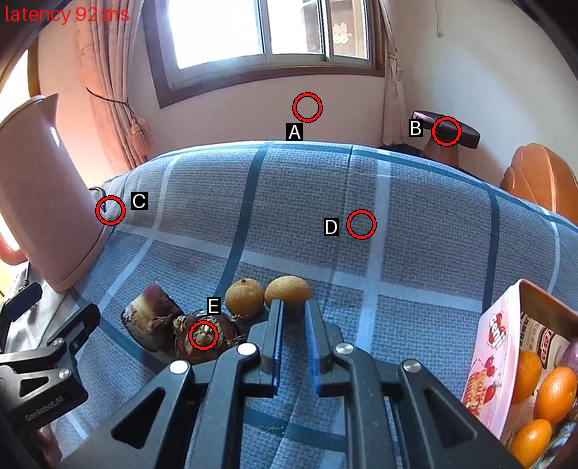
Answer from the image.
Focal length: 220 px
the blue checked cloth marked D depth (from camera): 6.1 inches
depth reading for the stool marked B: 45.9 inches
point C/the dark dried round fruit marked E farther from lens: point C
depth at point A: 46.0 inches
